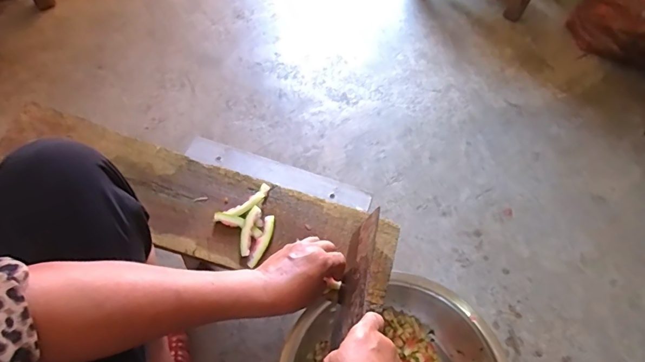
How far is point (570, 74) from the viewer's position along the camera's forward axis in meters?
1.070

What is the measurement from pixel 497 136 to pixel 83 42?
40.95 inches

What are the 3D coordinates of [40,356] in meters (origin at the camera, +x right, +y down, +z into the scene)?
(-0.199, 0.124, 0.289)

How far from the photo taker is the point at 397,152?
3.041 feet

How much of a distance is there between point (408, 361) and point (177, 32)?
37.20 inches

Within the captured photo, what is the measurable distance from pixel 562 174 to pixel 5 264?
3.273ft

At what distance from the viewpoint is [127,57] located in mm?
1017

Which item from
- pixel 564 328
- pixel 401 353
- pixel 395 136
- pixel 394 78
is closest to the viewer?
pixel 401 353

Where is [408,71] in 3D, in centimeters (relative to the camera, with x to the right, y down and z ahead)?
(22.2, -28.3, 105.5)

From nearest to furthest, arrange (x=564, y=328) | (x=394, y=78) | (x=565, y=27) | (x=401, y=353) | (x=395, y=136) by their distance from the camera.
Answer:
(x=401, y=353), (x=564, y=328), (x=395, y=136), (x=394, y=78), (x=565, y=27)

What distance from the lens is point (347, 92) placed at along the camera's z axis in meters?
1.008

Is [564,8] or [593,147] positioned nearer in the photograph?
[593,147]

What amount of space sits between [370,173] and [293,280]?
0.487m

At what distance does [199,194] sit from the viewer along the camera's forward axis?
60.3 cm

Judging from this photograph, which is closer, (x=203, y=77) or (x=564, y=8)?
(x=203, y=77)

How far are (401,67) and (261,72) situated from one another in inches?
14.18

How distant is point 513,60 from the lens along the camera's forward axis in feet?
3.582

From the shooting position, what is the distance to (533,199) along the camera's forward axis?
892 millimetres

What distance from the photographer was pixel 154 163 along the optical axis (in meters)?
0.629

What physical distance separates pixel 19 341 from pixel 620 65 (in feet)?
4.480

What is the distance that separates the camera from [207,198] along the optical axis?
1.979 ft

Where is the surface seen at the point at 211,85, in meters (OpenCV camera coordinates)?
(-0.271, -0.234, 0.999)

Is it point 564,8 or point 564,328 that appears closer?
point 564,328
